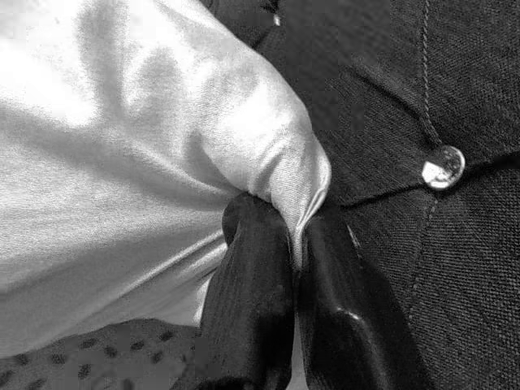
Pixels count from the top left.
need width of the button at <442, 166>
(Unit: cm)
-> 1.6 centimeters.
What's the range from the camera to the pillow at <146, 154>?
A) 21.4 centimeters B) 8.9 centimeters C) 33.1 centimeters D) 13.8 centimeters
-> B
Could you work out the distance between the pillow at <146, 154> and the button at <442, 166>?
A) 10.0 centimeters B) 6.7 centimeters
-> A
